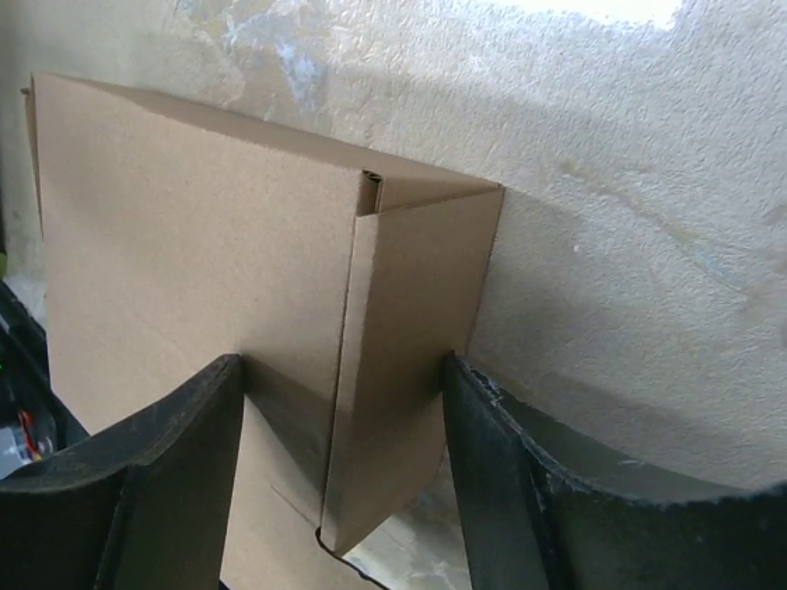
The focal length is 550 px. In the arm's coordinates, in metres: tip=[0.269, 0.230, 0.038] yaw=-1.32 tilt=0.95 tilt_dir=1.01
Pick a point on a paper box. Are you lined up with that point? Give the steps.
Paper box: at (209, 231)
Where the gripper would land if lowered vertically: (344, 363)
Error right in the image ≈ -0.021 m
Error up in the image ≈ 0.036 m
Image right, in the arm's axes = (cos(yaw), sin(yaw)) = (cos(-1.32), sin(-1.32)) = (0.248, -0.969)
Image up, in the arm's axes = (-sin(yaw), cos(yaw)) = (0.969, 0.248)
Move = error right × image right + error up × image up = -0.021 × (0.248, -0.969) + 0.036 × (0.969, 0.248) = (0.030, 0.029) m
Target = tip + move = (0.269, 0.230) + (0.030, 0.029) = (0.299, 0.259) m
Distance to move = √(0.030² + 0.029²) = 0.042 m
Lined up (within 0.02 m)? 0.042 ≥ 0.02, so no
